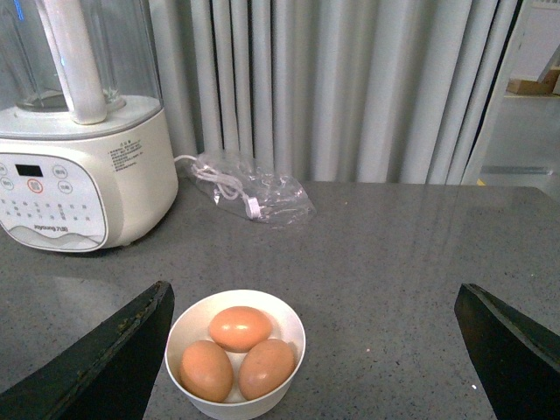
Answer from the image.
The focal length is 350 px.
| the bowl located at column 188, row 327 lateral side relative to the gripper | left |
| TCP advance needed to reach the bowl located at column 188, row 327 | 147 millimetres |
